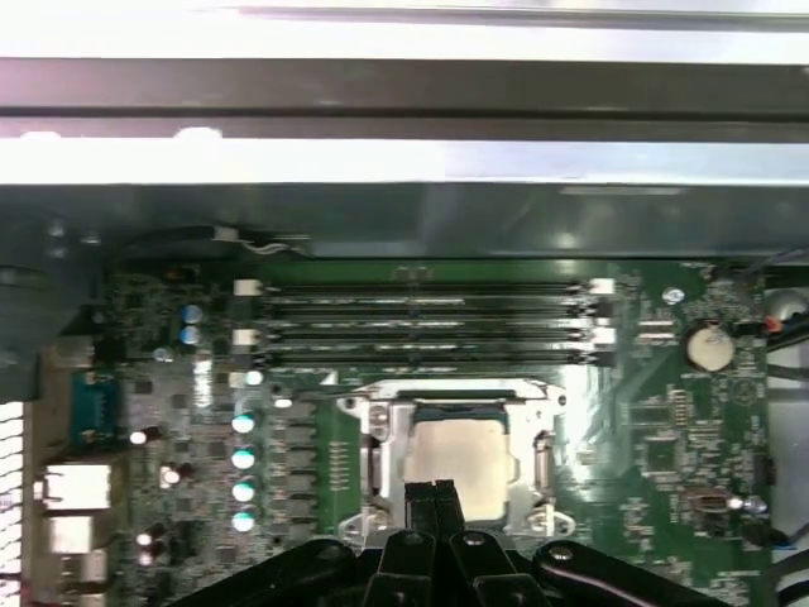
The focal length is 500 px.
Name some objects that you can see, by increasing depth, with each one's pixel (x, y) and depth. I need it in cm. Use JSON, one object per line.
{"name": "silver cylindrical capacitor", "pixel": [147, 434], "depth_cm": 20.9}
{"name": "silver cylindrical capacitor", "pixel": [156, 531], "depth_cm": 20.9}
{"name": "green motherboard", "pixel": [238, 383], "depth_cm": 21.9}
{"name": "black RAM slot", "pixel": [319, 314], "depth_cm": 22.0}
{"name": "black RAM slot", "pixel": [322, 337], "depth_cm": 22.0}
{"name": "black RAM slot", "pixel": [403, 345], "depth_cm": 22.1}
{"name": "black RAM slot", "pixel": [456, 325], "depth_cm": 22.2}
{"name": "black RAM slot", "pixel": [506, 301], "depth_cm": 22.3}
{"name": "black RAM slot", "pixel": [539, 288], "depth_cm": 22.3}

